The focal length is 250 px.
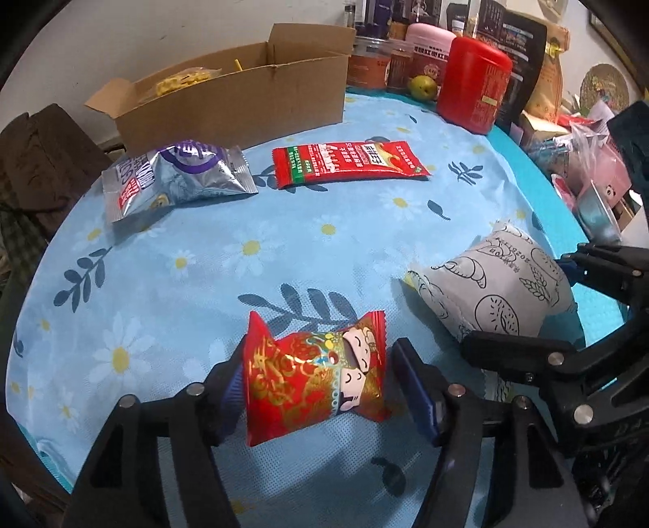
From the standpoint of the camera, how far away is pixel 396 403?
0.344ft

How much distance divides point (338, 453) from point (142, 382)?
0.108 meters

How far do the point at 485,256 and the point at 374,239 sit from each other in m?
0.071

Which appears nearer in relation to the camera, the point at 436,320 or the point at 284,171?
the point at 436,320

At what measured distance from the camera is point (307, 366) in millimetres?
81

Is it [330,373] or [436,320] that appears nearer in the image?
[330,373]

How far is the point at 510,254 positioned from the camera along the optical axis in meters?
0.102

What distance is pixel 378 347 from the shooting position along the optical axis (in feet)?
0.344

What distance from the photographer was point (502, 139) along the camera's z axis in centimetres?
29.3

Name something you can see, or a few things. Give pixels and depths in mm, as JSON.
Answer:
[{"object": "floral cloth", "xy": [162, 284], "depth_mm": 131}, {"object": "red candy pack", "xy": [314, 384], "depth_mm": 79}]

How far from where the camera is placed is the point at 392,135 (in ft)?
0.766

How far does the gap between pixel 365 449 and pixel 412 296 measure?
0.283ft

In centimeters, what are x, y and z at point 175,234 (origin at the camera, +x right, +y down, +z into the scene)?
(-10.5, -2.9, 15.4)

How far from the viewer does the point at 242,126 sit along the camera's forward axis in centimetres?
19.3

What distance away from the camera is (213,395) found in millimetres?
69

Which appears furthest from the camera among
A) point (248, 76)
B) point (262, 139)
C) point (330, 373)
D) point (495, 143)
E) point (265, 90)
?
point (495, 143)

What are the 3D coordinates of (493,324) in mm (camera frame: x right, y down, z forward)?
(77, 23, 93)

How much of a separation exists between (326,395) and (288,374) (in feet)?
0.051
